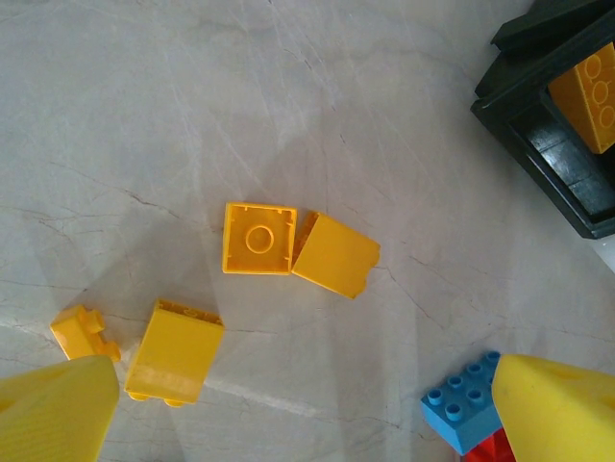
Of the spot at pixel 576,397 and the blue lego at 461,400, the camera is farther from the blue lego at 461,400.
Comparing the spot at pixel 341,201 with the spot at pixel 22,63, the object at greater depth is the spot at pixel 341,201.
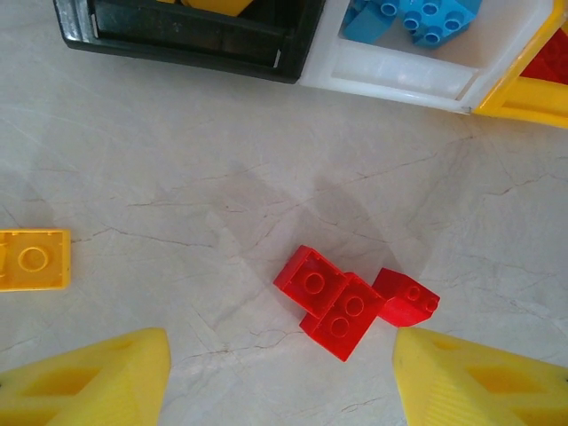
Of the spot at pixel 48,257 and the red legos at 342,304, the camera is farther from the red legos at 342,304.
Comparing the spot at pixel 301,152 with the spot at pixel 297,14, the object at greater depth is the spot at pixel 301,152.
